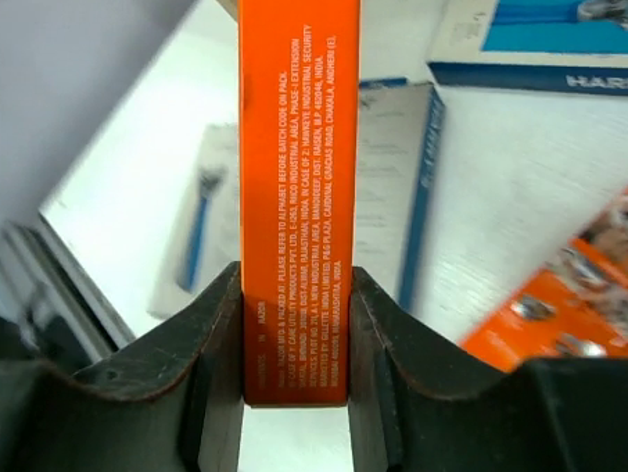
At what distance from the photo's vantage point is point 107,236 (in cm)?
59.4

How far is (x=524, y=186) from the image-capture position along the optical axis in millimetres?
392

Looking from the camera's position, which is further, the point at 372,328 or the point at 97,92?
the point at 97,92

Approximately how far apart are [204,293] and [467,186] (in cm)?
33.2

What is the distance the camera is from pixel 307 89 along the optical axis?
0.11 meters

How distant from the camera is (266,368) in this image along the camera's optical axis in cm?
12.5

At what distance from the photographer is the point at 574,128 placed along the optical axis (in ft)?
1.28

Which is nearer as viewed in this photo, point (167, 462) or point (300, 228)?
point (167, 462)

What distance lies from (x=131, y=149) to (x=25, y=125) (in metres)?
0.15

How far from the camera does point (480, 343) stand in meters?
0.35

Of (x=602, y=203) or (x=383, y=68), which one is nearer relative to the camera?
(x=602, y=203)

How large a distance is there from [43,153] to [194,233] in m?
0.33

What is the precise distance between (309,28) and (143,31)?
667mm

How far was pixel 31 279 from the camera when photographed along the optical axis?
629mm

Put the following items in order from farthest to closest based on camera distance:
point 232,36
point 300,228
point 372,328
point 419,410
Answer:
1. point 232,36
2. point 300,228
3. point 372,328
4. point 419,410

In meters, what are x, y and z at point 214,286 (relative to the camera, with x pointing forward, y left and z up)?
(0.122, 0.022, -0.011)

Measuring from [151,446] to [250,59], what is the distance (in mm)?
75

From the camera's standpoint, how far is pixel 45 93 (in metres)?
0.65

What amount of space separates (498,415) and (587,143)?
0.39 m

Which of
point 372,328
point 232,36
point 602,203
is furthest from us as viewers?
point 232,36

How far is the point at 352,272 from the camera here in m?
0.13

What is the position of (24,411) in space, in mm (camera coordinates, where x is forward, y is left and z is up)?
(38, 20, -12)

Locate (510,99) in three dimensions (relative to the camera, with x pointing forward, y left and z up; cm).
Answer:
(42.0, -15.3, 10.6)
